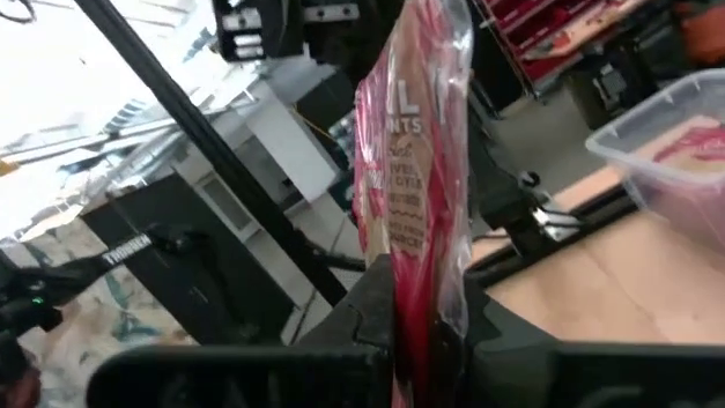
Depth estimate for the point at (283, 111), please. I need it in feet. Digits only. 16.9
Estimate the depth separation of the point at (325, 111) relative to the bag located at (416, 169). I need it in feet. Digits only. 15.2
Camera-to-point at (19, 46) range, in feet? Digits only. 9.0
As seen in the photo, which lies farther from the camera: the point at (293, 205) or the point at (681, 165)? point at (293, 205)
What depth does the camera see the point at (530, 41) at, in feet? Digits only. 12.7
